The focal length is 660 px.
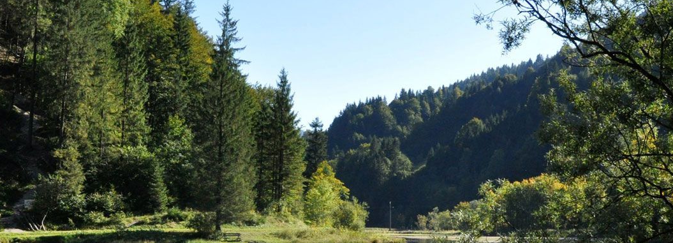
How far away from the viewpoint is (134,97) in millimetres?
56570

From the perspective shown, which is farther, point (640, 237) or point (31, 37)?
point (31, 37)

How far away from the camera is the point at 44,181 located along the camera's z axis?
140ft

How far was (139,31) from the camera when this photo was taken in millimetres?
68610

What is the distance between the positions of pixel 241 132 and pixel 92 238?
1563 centimetres

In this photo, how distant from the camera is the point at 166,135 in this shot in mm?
58637

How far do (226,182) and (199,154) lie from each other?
4.59 metres

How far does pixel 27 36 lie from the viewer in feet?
184

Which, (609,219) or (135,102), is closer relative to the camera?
(609,219)

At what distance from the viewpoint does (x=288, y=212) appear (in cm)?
5993

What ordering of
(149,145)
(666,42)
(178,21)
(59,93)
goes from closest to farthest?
(666,42)
(59,93)
(149,145)
(178,21)

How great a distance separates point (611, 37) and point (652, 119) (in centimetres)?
113

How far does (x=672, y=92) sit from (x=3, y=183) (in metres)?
45.2

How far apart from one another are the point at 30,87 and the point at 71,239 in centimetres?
1936

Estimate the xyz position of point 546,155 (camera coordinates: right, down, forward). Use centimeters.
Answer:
(296, 49, 978)

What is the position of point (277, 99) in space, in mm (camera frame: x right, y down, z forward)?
(-5991, -2151, 64840)

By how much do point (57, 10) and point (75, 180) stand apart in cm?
1605

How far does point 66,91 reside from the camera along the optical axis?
48.6 meters

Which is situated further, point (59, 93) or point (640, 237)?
point (59, 93)

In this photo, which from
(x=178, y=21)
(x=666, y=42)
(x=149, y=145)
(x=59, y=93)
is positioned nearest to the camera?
(x=666, y=42)

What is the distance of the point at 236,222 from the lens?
50.3 m

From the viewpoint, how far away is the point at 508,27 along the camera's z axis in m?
8.98

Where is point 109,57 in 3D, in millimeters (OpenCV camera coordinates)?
(-19551, -5536, 54607)
